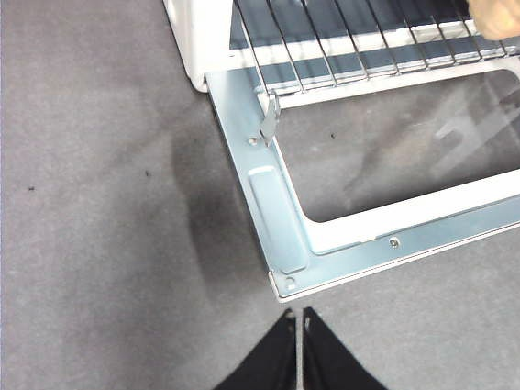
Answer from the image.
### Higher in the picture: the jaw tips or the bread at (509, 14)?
The bread at (509, 14)

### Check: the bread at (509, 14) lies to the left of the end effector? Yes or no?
No

